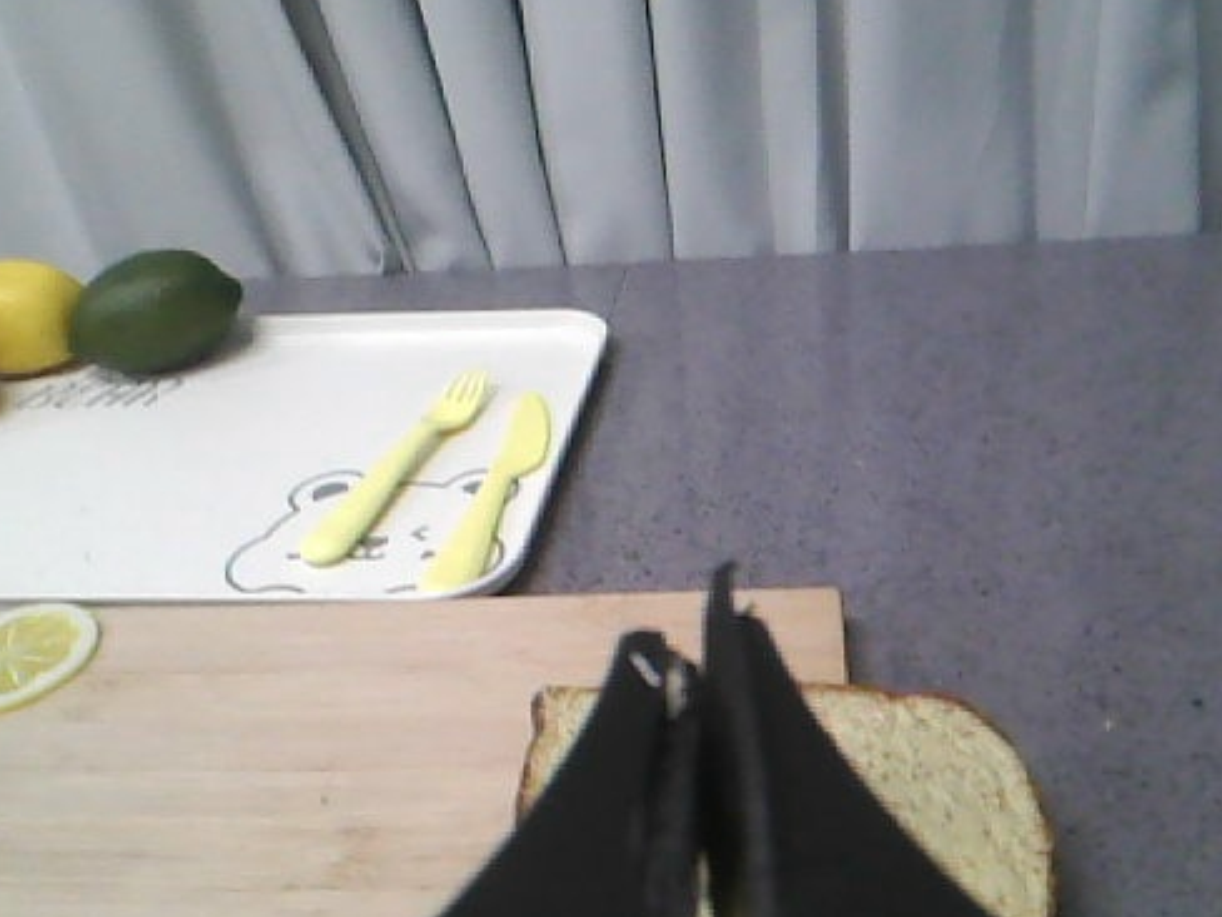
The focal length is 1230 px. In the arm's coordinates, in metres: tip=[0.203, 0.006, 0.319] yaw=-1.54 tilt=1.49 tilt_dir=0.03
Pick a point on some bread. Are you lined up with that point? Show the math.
Bread: pixel (957, 800)
Where the gripper would land if lowered vertically: below the image
Gap right in the image ≈ 0.053 m
Gap up in the image ≈ 0.161 m
Image right, in the arm's axes = (cos(yaw), sin(yaw)) = (cos(-1.54), sin(-1.54)) = (0.031, -1.000)
Image up, in the arm's axes = (-sin(yaw), cos(yaw)) = (1.000, 0.031)
Move = gap right × image right + gap up × image up = 0.053 × (0.031, -1.000) + 0.161 × (1.000, 0.031) = (0.163, -0.048) m
Goal = tip + move = (0.203, 0.006) + (0.163, -0.048) = (0.366, -0.042) m
Length of the move = √(0.163² + (-0.048)²) = 0.170 m
Lined up (within 0.02 m)? 0.170 ≥ 0.02, so no
